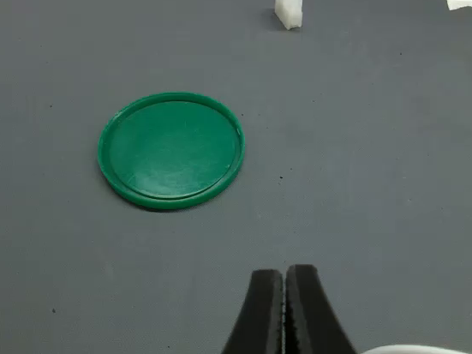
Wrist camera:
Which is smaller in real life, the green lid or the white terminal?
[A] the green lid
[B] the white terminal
[B]
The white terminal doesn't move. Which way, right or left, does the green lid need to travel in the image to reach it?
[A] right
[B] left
[A]
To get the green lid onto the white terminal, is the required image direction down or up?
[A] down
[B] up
[B]
